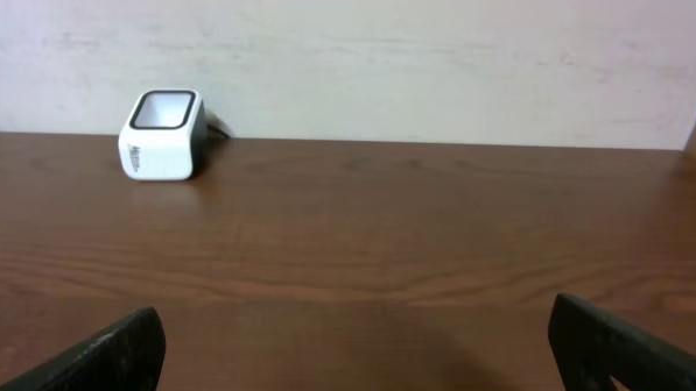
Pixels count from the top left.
In this image, the depth of pixel column 365, row 206 is roughly 44.8 cm.
Seen from the camera, pixel column 234, row 26 lies at a depth of 53.3 cm.
Between pixel column 303, row 298 and pixel column 540, row 233, the one lying at greater depth is pixel column 540, row 233.
